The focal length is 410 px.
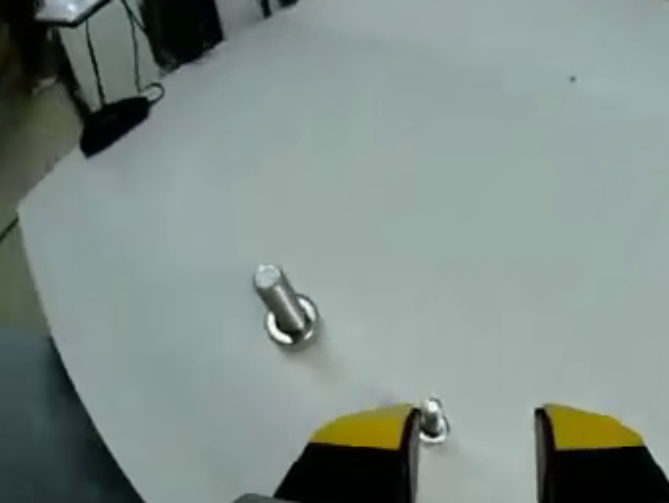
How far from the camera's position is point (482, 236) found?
0.29 metres

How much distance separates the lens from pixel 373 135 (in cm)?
38.3

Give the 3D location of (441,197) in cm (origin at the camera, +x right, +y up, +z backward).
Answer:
(8.6, 4.4, -32.4)

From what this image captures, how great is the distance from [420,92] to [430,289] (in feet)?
0.79

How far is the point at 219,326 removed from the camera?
293 millimetres

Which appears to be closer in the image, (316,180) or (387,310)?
(387,310)

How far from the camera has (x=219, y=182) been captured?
382 mm

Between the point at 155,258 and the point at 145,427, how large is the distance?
0.476 feet

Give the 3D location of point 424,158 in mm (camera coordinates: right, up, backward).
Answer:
(78, 82, -353)

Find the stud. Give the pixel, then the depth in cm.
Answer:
(281, 305), 23.6 cm

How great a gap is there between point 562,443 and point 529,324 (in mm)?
185

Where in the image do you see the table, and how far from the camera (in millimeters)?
(586, 149), 330 millimeters

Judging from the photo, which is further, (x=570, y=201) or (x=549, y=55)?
(x=549, y=55)

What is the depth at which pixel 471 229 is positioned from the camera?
0.989ft

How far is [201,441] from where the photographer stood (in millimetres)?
246

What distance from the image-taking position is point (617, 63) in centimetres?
41.4

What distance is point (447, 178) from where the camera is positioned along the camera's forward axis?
0.34m

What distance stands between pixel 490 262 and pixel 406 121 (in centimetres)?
17.8

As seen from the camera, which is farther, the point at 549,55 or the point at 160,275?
the point at 549,55
